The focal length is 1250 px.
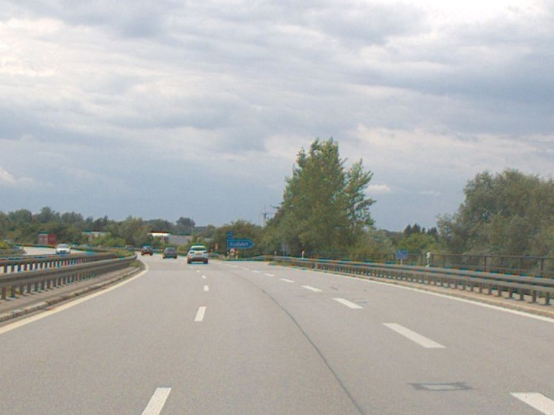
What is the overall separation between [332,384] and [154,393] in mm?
2129

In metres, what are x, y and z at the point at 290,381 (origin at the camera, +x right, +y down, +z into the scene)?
(0.16, 1.89, 14.22)

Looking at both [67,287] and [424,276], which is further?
[424,276]

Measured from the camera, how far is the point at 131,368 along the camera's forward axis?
15773 mm

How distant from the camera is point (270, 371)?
15.4 meters

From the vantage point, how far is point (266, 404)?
1213 cm

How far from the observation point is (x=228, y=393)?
12938 millimetres

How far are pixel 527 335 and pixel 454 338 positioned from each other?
4.75 feet

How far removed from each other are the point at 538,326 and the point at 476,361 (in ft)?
24.5

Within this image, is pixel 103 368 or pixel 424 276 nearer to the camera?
pixel 103 368

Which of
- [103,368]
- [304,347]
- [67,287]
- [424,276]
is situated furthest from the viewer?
[424,276]

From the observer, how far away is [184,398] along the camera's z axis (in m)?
12.6

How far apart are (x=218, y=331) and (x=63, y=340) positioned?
340cm

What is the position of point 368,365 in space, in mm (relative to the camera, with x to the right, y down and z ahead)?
(1185, 1951, 16146)

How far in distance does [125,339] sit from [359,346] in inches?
159

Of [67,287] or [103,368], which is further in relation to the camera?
[67,287]

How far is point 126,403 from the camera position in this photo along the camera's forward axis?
12.2 metres

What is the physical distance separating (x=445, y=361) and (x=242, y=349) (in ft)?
11.7

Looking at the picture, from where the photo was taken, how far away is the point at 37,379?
14.4 metres

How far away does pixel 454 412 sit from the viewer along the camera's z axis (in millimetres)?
11572

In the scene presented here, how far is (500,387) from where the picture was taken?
1356cm

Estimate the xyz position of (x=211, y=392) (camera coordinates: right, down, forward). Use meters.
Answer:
(-0.69, 1.85, 13.09)

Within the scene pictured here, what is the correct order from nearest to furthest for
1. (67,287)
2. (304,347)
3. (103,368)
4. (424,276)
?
(103,368) → (304,347) → (67,287) → (424,276)
